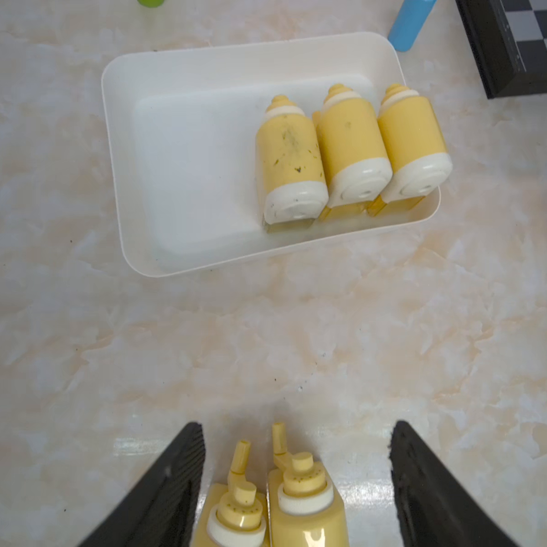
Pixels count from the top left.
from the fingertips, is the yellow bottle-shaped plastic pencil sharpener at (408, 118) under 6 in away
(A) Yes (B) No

B

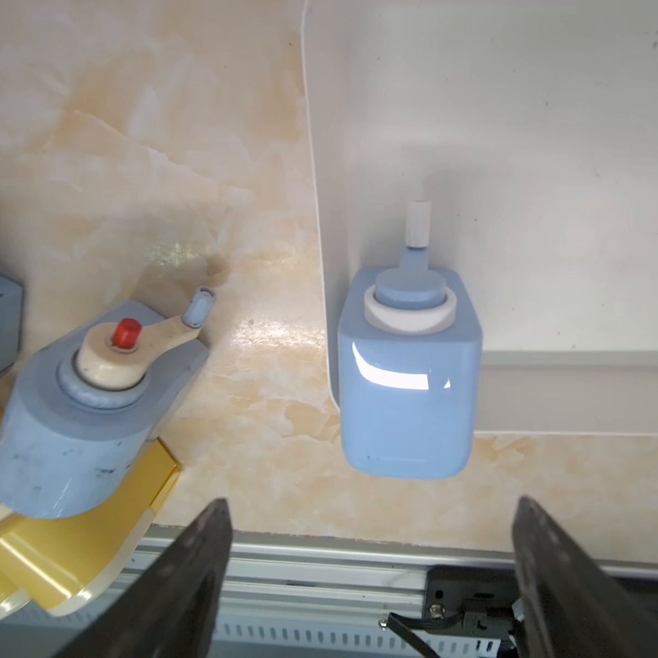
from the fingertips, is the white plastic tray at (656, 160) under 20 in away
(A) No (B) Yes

B

